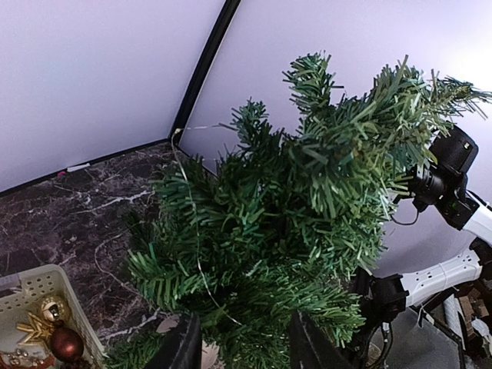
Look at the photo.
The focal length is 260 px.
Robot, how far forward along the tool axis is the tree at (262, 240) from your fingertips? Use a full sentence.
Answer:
The tree at (262, 240) lies ahead of the gripper tips, along the gripper axis, by 8.5 cm.
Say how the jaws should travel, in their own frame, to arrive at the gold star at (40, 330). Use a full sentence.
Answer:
In the gripper's own frame, the offset from the fingertips to the gold star at (40, 330) is 28.0 cm left, 20.1 cm down and 8.6 cm forward.
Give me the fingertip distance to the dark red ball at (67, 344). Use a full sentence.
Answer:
From the end effector fingertips to the dark red ball at (67, 344) it is 30.2 cm.
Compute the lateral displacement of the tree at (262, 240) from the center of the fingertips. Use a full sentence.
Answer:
I need to move sideways to line up with the tree at (262, 240), and the move is 1.3 cm right.
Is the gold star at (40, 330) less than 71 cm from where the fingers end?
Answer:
yep
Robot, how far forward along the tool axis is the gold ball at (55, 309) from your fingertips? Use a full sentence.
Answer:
The fingertips would draw even with the gold ball at (55, 309) after a forward move of 11.3 cm.
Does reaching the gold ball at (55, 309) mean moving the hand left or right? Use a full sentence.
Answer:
Relative to the gripper, the gold ball at (55, 309) is on the left.
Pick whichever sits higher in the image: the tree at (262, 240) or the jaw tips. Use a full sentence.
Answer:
In the image, the tree at (262, 240) appears higher than the jaw tips.
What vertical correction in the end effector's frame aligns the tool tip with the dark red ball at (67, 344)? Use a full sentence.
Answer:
The up/down move of the end effector in its own frame that lines it up with the dark red ball at (67, 344) is 19.3 cm down.
